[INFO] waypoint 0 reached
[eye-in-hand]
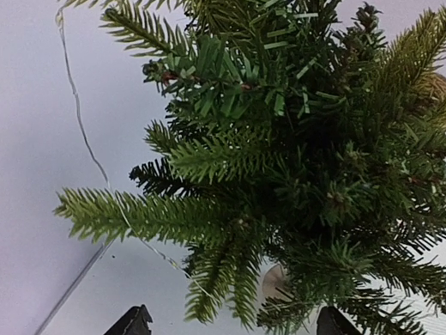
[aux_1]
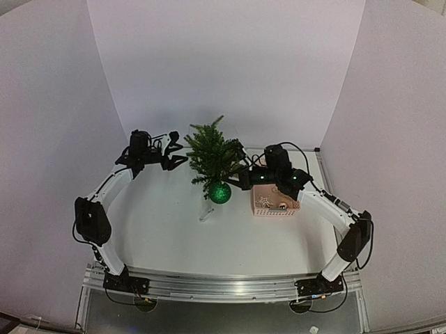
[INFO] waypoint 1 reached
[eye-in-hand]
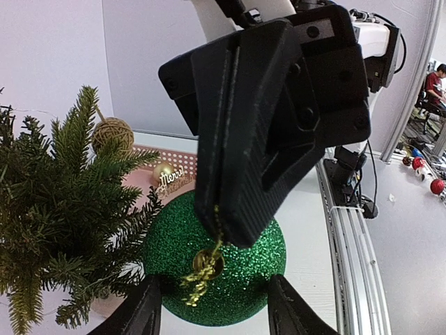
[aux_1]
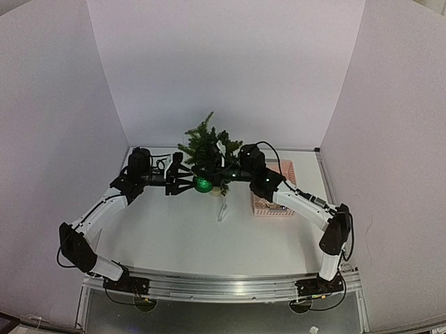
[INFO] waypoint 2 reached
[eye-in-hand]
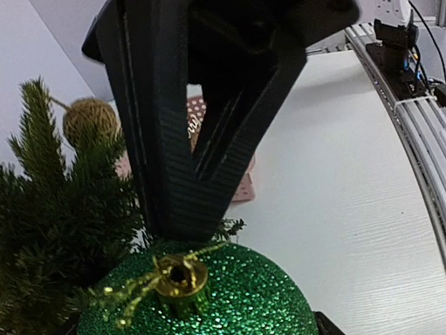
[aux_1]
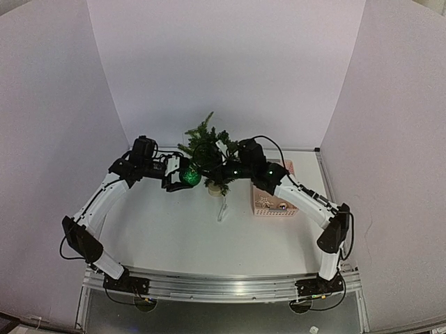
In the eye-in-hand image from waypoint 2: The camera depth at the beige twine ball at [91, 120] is 9.3 in.
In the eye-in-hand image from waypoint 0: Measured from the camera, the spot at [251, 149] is 4.8 in away.
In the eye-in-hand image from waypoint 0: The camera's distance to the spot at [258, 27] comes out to 4.2 in.
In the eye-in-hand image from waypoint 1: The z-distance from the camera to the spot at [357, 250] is 17.9 in.
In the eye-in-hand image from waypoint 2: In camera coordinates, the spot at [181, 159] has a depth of 3.0 in.
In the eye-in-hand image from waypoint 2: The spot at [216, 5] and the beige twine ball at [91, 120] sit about 7.3 in from each other.
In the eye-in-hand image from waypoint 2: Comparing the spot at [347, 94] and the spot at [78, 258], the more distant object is the spot at [347, 94].
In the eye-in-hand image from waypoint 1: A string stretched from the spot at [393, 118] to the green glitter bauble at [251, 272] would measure 33.9 in.
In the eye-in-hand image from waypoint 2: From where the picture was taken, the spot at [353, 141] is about 19.8 in away.
